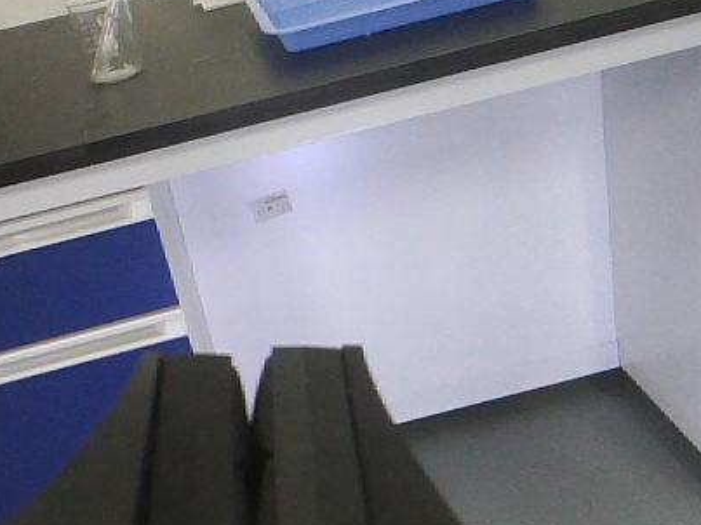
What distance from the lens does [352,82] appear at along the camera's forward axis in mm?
840

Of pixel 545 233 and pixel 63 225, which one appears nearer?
pixel 63 225

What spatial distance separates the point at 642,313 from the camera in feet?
4.632

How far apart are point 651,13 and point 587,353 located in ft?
2.551

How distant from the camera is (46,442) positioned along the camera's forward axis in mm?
956

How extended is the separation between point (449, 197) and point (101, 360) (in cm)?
63.1

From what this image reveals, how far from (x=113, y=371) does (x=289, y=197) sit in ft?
1.453

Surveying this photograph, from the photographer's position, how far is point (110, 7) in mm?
944

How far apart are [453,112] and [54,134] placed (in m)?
0.639

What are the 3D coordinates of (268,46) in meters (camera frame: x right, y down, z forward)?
(-0.094, -0.256, 0.993)

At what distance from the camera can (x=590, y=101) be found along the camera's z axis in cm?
132.7

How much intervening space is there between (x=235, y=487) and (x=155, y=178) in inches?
31.38

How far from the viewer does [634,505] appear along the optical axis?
133.6 cm

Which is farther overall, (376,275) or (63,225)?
(376,275)

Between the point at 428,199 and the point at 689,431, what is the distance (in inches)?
20.53

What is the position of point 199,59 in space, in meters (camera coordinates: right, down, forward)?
(-0.178, -0.242, 0.997)

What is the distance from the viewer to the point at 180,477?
9.0 centimetres

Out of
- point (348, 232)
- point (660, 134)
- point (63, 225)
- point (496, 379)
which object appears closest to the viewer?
point (63, 225)

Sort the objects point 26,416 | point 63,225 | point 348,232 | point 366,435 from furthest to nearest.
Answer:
point 348,232 → point 26,416 → point 63,225 → point 366,435

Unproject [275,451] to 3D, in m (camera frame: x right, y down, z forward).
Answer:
(-0.008, 0.020, 0.091)

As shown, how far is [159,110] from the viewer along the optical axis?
0.855 metres

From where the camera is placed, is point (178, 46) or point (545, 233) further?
point (545, 233)

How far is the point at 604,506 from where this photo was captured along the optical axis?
1.340 meters
